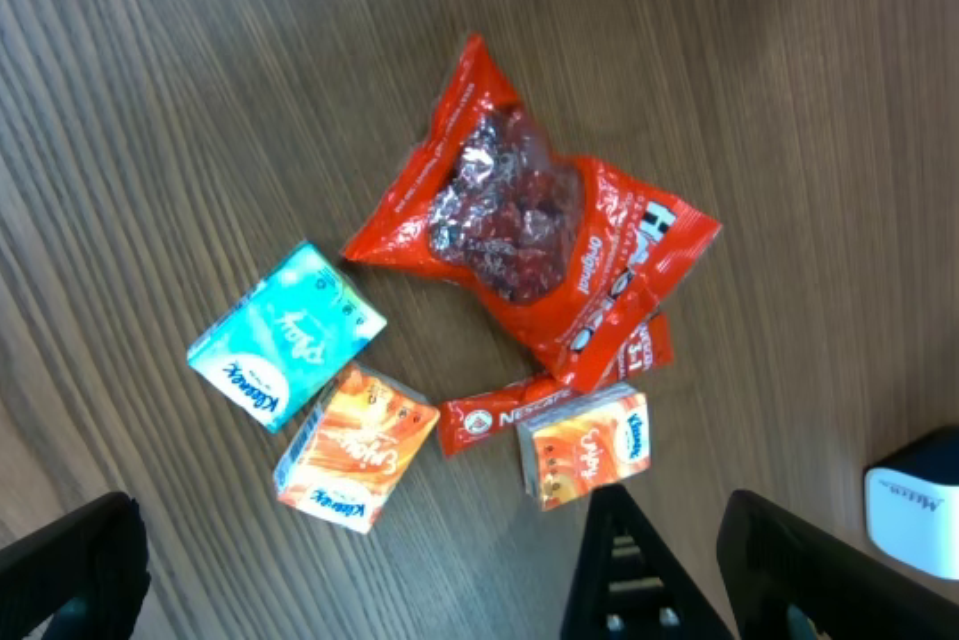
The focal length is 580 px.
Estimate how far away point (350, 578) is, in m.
0.33
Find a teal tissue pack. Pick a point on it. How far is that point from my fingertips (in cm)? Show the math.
Where the fingertips would meet: pixel (427, 525), depth ≈ 9.5 cm
Teal tissue pack: pixel (286, 334), depth ≈ 25.2 cm
Forward = object depth - fingertip depth = 25.2 - 9.5 = 15.7 cm
Right of the fingertips ≈ -6.3 cm
Down from the fingertips ≈ -2.8 cm
Total distance = √(forward² + right² + down²) = √(15.7² + (-6.3)² + (-2.8)²) = 17.1 cm
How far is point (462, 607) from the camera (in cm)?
35.6
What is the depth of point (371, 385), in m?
0.27
